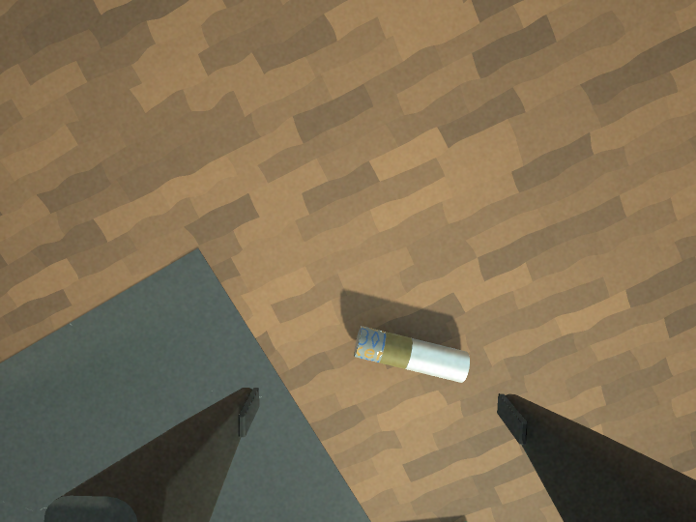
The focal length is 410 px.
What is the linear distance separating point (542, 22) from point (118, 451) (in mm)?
359

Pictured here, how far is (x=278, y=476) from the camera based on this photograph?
0.269m

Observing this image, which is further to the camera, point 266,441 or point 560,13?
point 266,441

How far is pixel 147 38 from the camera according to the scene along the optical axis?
8.78 inches

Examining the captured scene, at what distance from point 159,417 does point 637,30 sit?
35.4 cm

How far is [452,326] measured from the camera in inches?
9.77

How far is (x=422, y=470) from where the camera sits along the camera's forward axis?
26.6 centimetres

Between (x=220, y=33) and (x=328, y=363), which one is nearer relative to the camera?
(x=220, y=33)

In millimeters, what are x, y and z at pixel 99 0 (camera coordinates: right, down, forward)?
(-133, -139, 220)

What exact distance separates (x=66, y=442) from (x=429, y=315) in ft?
0.816

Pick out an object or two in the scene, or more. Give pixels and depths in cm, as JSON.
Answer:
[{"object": "battery", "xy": [412, 354], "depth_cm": 23.3}]

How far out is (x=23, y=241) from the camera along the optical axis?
0.805 ft

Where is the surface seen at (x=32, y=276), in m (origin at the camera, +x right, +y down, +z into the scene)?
(-0.191, 0.010, 0.249)

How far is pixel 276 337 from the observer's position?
252 millimetres

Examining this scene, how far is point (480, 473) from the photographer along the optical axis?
0.871ft

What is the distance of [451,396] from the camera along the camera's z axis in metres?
0.256

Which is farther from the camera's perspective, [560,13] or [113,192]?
[113,192]

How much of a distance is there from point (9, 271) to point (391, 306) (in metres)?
0.231
